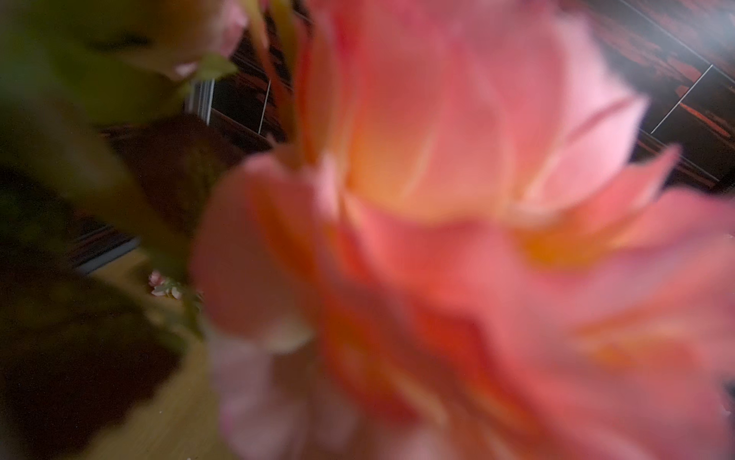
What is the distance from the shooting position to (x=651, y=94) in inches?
17.10

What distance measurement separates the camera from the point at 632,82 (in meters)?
0.430

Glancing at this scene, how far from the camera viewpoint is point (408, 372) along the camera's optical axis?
49 mm

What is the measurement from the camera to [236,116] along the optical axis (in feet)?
1.804

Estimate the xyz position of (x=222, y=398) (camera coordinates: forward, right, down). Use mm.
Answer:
(46, -28, 28)

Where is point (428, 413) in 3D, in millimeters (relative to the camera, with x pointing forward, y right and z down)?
(48, 10, 32)

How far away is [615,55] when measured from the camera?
418 mm

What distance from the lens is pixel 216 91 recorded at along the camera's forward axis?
0.533 metres

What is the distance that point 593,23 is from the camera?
40.5cm

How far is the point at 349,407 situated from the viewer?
4.8 cm

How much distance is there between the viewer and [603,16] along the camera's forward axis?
39.9 centimetres

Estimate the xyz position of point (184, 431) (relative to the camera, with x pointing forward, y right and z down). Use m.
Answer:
(0.344, -0.258, 0.249)
